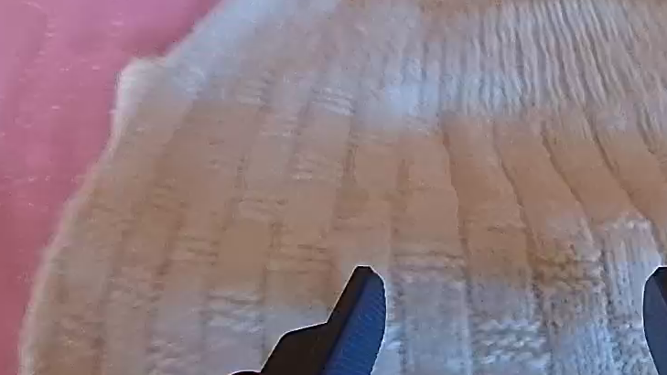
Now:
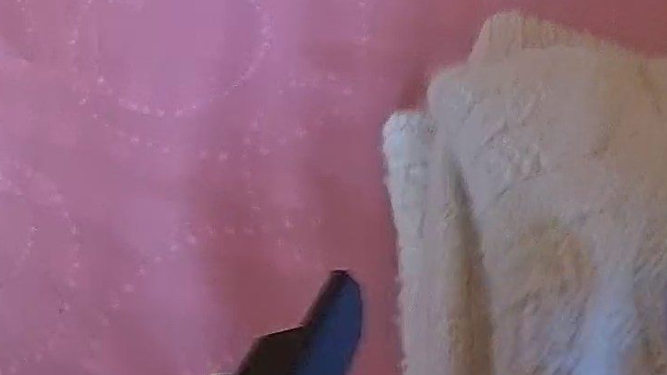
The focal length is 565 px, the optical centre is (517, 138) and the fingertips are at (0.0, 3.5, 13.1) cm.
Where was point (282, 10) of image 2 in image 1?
[67, 16]
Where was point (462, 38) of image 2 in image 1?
[200, 7]
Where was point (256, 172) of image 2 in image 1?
[20, 143]
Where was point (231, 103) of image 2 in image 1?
[14, 95]
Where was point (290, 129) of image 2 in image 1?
[49, 106]
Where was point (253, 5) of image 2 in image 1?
[48, 17]
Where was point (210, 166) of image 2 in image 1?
out of view
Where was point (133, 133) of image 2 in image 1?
out of view
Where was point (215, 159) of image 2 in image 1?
out of view
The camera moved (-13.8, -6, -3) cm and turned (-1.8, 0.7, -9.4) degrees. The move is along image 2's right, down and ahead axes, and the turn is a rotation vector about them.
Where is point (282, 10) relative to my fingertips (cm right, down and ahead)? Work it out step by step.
In image 1: (67, 16)
Lens distortion: too large to triangulate
Estimated depth ~ 29.3 cm
Right of the camera ~ -13.2 cm
Down from the camera ~ -7.2 cm
From the fingertips = (right, down, depth) - fingertips = (-13.2, -7.2, 29.3) - (0.0, 3.5, 13.1) = (-13.2, -10.7, 16.2) cm
Would the fingertips close on that exact spot? no
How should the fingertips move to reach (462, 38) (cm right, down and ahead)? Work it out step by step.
In image 1: (200, 7)
Lens distortion: too large to triangulate
Estimated depth ~ 31.0 cm
Right of the camera = (x - centre x) * depth / focal length = (462 - 517) * 31.0 / 565 = -3.0 cm
Down from the camera = (y - centre y) * depth / focal length = (38 - 138) * 31.0 / 565 = -5.5 cm
From the fingertips = (right, down, depth) - fingertips = (-3.0, -5.5, 31.0) - (0.0, 3.5, 13.1) = (-3.0, -9.0, 17.9) cm
Would the fingertips close on that exact spot? no
